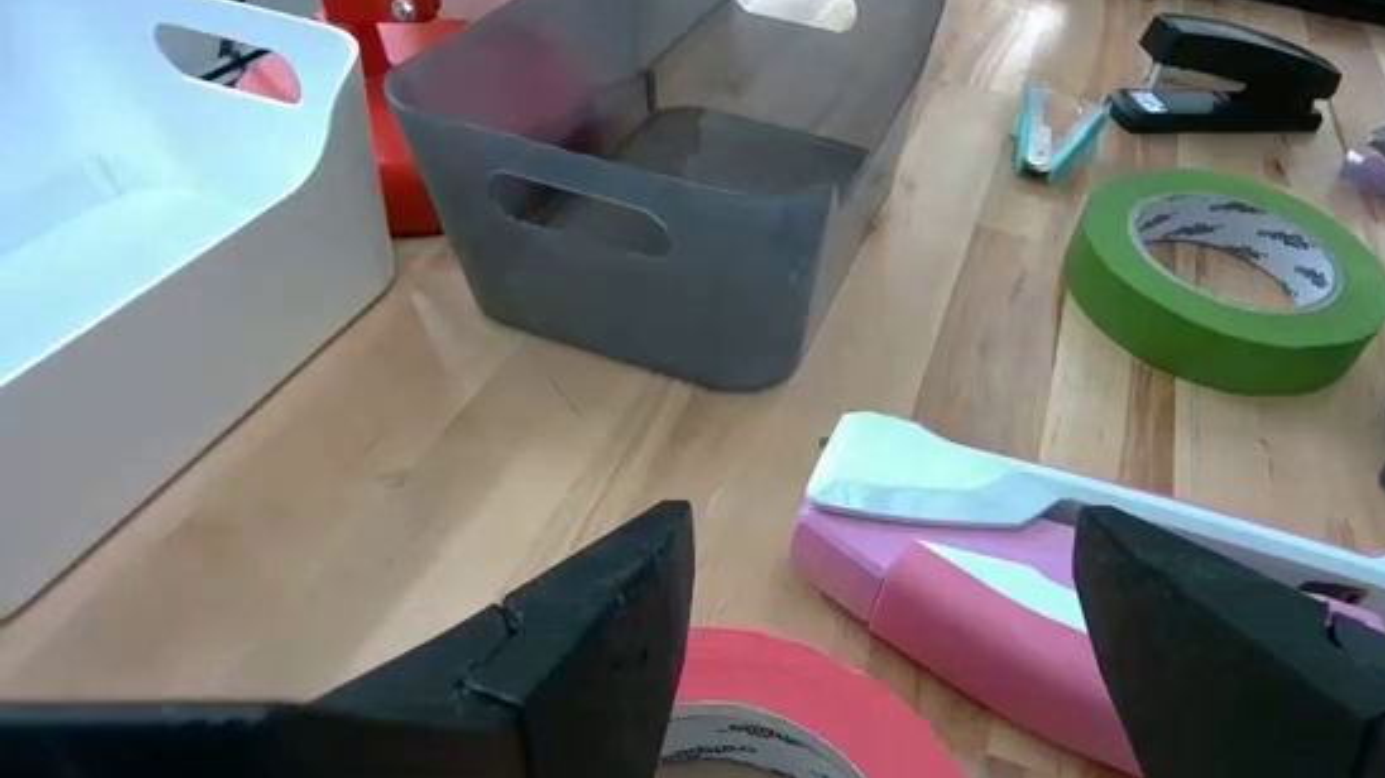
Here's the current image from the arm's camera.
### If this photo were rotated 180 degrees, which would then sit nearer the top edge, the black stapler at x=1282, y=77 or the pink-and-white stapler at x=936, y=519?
the pink-and-white stapler

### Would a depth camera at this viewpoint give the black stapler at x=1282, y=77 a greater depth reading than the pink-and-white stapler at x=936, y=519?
yes

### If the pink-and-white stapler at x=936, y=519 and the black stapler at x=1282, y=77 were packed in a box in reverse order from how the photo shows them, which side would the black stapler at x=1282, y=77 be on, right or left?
left

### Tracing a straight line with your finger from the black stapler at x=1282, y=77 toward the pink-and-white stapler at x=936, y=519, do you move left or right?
left

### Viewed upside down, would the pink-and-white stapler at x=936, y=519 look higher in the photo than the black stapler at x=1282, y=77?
yes

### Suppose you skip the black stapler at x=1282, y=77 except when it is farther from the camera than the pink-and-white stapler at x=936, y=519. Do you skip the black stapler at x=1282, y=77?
no

